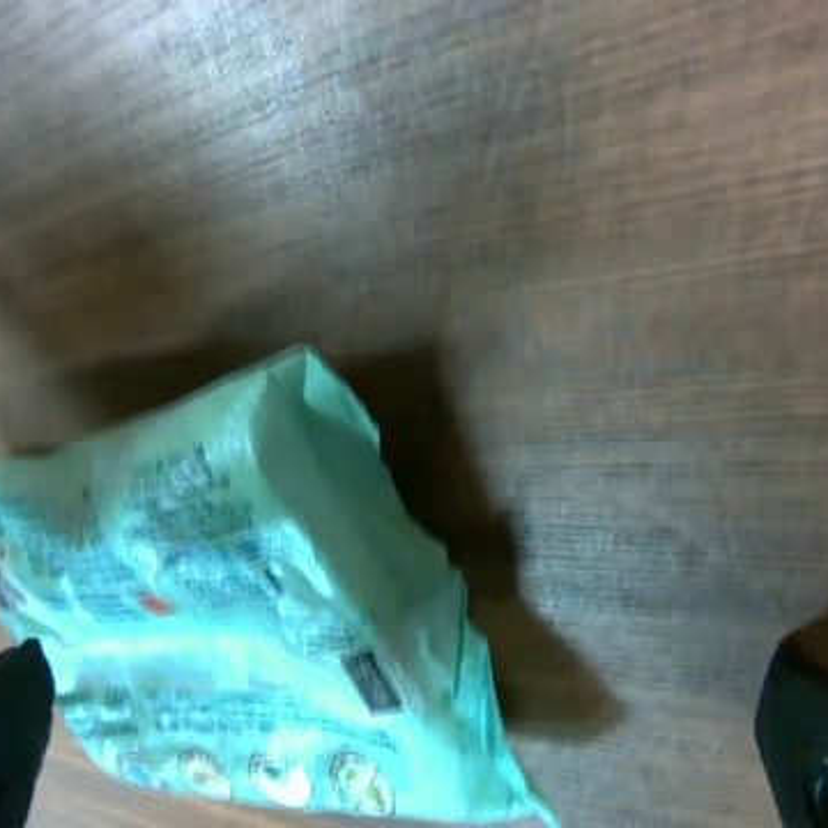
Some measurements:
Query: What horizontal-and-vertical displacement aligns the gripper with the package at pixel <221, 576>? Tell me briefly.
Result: 1.0 inches to the left and 0.3 inches up, roughly.
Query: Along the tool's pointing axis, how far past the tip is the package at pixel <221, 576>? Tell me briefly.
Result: Looks like 0.5 inches.
